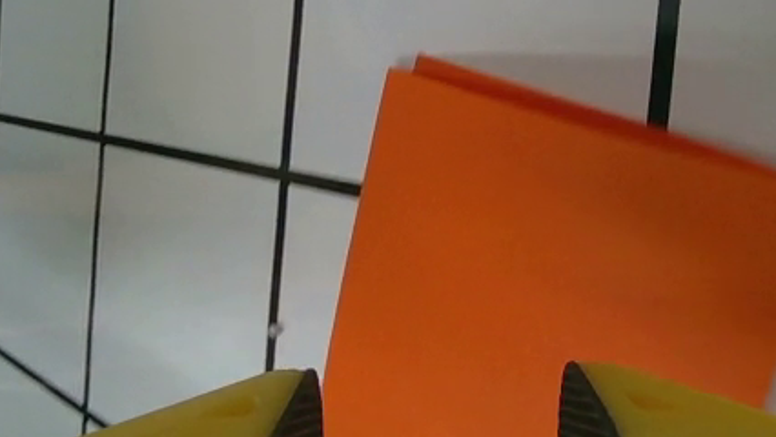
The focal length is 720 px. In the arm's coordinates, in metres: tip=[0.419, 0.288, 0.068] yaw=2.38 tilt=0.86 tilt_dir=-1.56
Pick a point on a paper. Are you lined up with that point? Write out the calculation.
Paper: at (572, 312)
Going straight down, the gripper lands at: (608, 346)
Error right in the picture ~ -0.007 m
Error up in the picture ~ 0.006 m
Picture right, in the arm's axes = (cos(yaw), sin(yaw)) = (cos(2.38), sin(2.38)) = (-0.724, 0.690)
Picture up, in the arm's axes = (-sin(yaw), cos(yaw)) = (-0.690, -0.724)
Move = error right * picture right + error up * picture up = -0.007 * (-0.724, 0.690) + 0.006 * (-0.690, -0.724) = (0.001, -0.009) m
Target = tip + move = (0.419, 0.288) + (0.001, -0.009) = (0.420, 0.279) m
Length of the move = sqrt(0.001**2 + (-0.009)**2) = 0.009 m
Lined up (within 0.02 m)? 0.009 < 0.02, so yes
